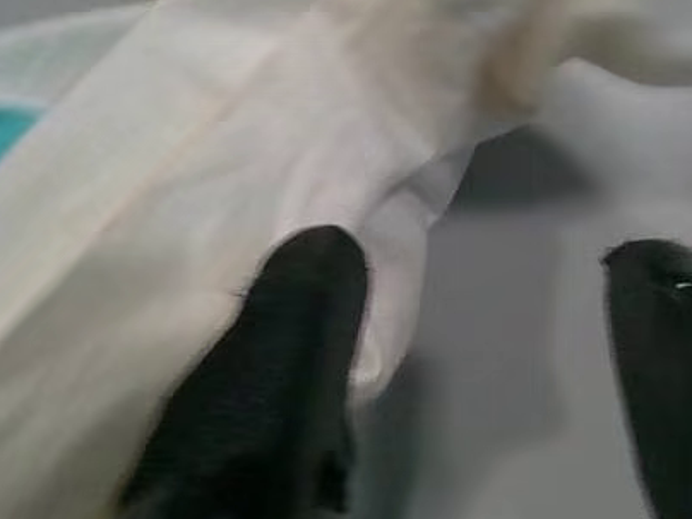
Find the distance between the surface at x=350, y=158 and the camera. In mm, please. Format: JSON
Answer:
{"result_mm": 148}
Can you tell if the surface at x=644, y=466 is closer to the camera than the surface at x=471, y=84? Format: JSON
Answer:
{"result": true}
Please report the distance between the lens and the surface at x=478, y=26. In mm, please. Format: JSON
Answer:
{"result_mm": 138}
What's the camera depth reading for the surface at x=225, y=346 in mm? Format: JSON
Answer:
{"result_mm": 74}
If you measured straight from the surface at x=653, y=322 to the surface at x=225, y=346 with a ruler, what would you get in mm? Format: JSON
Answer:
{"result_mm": 49}
